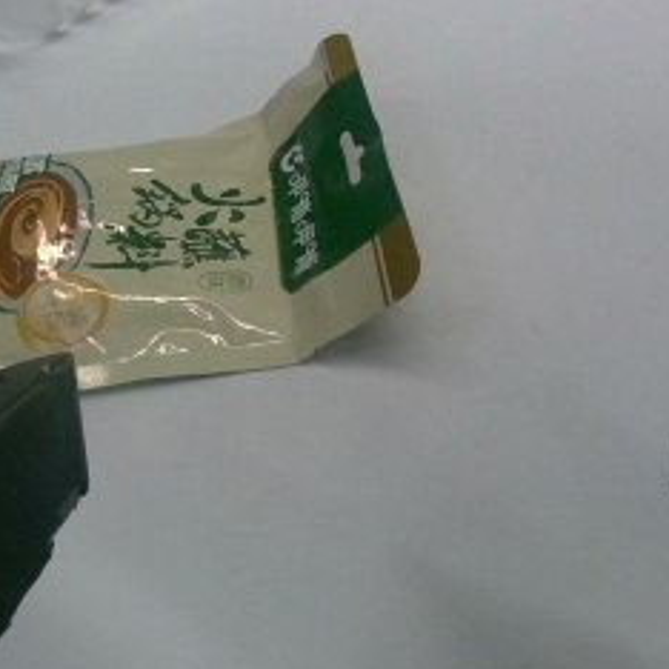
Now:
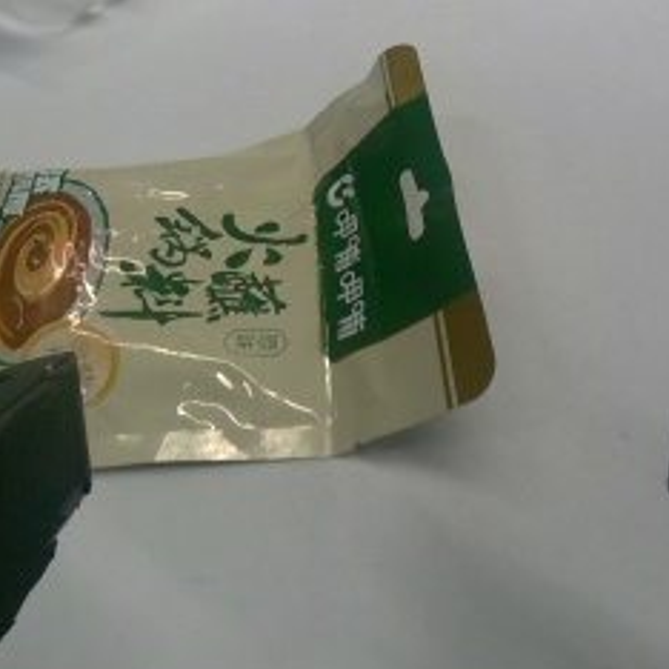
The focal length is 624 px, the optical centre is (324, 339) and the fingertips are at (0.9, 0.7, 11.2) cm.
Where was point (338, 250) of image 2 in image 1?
[292, 205]
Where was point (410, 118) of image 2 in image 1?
[346, 90]
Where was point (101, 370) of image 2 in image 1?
[93, 311]
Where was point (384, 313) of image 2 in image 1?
[331, 246]
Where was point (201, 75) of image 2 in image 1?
[165, 77]
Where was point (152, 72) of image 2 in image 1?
[120, 77]
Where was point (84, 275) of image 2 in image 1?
[73, 237]
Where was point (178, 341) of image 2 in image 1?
[159, 284]
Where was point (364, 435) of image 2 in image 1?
[320, 342]
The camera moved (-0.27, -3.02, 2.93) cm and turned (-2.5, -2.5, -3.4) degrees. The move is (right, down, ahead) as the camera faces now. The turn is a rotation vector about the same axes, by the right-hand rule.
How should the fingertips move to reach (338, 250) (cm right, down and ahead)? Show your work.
In image 1: (292, 205)
Lens distortion: small
Corrected for the turn = (292, 205) rotated by (2.5, 2.5, 3.4) degrees = (328, 176)
Shift in y = 176 - 250 = -74 px
Pixels from centre = 176 - 339 = -163 px
Depth = (focal length * move down - pixels from centre * move ahead) / shift = (624 * (-3.02) - (-163) * 2.93) / (-74) = (-1884.48 - (-477.59)) / (-74) = -1406.89 / (-74) = 19.0 cm
Right of the camera = (x - centre x) * depth / focal length = (338 - 324) * 19.0 / 624 = 0.4 cm
Down from the camera = (y - centre y) * depth / focal length = (250 - 339) * 19.0 / 624 = -2.7 cm
Offset = (right, down, depth) - fingertips = (0.4, -2.7, 19.0) - (0.9, 0.7, 11.2) = (-0.5, -3.4, 7.8) cm
Between the fingers? no
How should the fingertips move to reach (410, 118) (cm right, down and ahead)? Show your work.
In image 1: (346, 90)
Lens distortion: small
Corrected for the turn = (346, 90) rotated by (2.5, 2.5, 3.4) degrees = (390, 60)
Shift in y = 60 - 118 = -58 px
Pixels from centre = 60 - 339 = -279 px
Depth = (focal length * move down - pixels from centre * move ahead) / shift = (624 * (-3.02) - (-279) * 2.93) / (-58) = (-1884.48 - (-817.47)) / (-58) = -1067.01 / (-58) = 18.4 cm
Right of the camera = (x - centre x) * depth / focal length = (410 - 324) * 18.4 / 624 = 2.5 cm
Down from the camera = (y - centre y) * depth / focal length = (118 - 339) * 18.4 / 624 = -6.5 cm
Offset = (right, down, depth) - fingertips = (2.5, -6.5, 18.4) - (0.9, 0.7, 11.2) = (1.6, -7.2, 7.2) cm
Between the fingers? no
